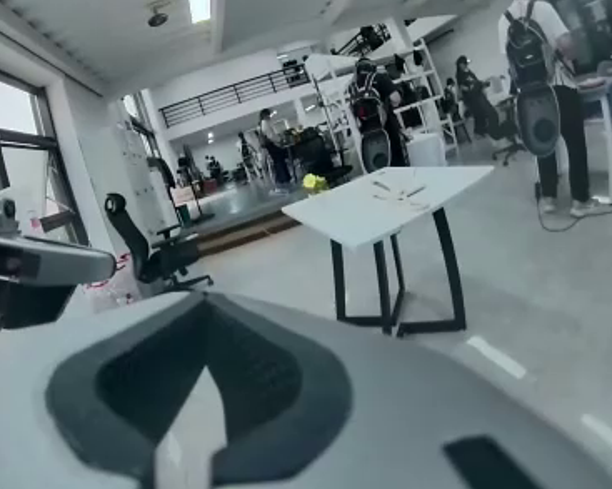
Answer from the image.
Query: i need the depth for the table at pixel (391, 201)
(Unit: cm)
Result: 98.8 centimeters
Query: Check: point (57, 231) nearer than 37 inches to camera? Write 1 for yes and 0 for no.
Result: 0
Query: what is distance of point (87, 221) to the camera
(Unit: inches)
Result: 76.2 inches
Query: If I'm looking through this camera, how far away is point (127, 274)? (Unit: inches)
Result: 71.2 inches
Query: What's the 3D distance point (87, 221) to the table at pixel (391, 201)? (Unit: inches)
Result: 105.2 inches
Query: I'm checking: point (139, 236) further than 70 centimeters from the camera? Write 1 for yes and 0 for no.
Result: 1
